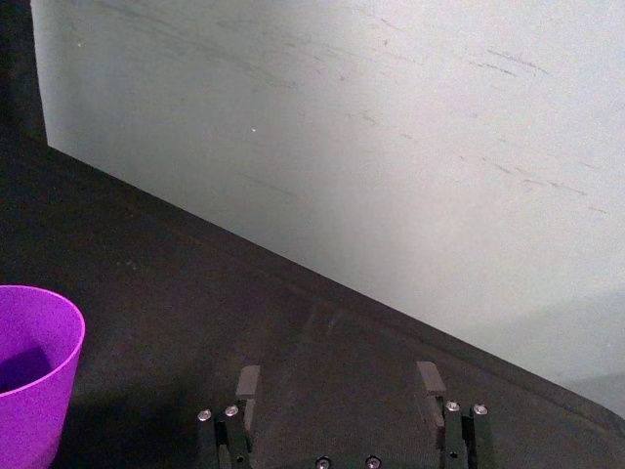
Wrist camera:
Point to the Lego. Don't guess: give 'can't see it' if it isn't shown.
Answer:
can't see it
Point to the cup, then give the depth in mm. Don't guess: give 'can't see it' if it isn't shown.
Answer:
<34, 370>, 198 mm
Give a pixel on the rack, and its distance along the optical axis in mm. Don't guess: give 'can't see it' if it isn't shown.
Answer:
can't see it
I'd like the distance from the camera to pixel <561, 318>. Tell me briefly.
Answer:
Maybe 652 mm.
